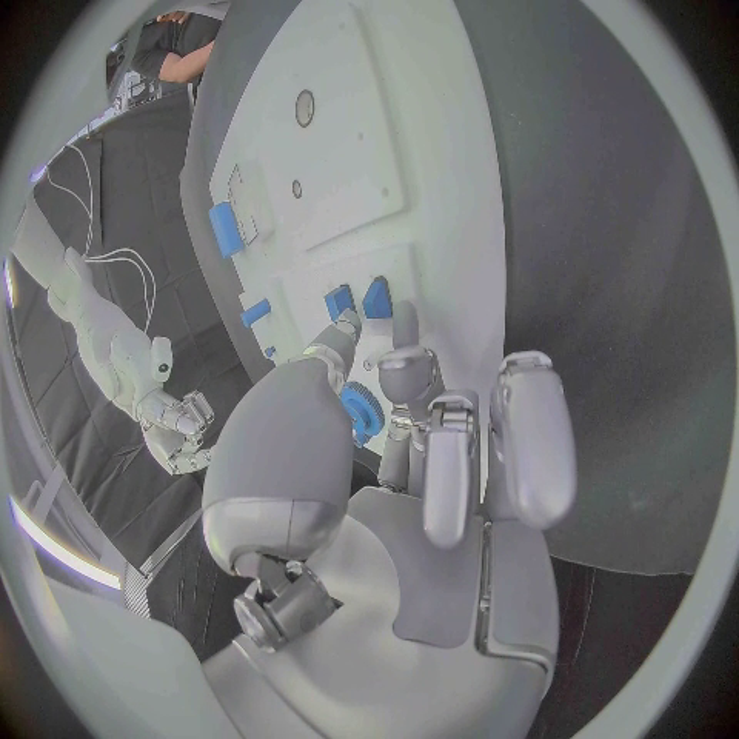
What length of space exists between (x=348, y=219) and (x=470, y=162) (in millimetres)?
83

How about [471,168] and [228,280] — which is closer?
[471,168]

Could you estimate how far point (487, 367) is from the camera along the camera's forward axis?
0.414 feet

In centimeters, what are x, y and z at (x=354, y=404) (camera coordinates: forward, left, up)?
(22.1, 2.0, -2.8)

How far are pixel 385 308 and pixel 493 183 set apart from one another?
8.9 cm

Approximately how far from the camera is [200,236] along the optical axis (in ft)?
1.348

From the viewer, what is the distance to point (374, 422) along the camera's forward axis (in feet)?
0.724

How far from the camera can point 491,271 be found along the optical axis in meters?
0.098

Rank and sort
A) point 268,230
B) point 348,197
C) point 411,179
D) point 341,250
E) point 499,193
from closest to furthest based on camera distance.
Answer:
point 499,193 → point 411,179 → point 348,197 → point 341,250 → point 268,230

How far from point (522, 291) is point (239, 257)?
1.253ft

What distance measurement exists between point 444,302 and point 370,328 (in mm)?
62

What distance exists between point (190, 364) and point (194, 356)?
5.4cm

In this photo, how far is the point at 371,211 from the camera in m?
0.117

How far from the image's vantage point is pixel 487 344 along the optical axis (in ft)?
0.391

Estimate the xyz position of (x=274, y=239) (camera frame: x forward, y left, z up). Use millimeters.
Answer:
(203, 111, 120)

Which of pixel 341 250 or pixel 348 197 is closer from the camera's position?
pixel 348 197

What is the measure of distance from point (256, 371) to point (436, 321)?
0.547 metres

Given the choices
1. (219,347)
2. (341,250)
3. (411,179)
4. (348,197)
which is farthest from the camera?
(219,347)

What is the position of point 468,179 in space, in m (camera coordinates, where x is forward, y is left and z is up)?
(0.082, -0.048, 0.078)

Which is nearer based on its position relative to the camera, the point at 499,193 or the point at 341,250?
the point at 499,193

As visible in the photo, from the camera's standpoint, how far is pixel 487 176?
7.6 centimetres

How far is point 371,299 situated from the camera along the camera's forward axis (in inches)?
5.10

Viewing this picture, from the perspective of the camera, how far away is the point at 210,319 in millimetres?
1086
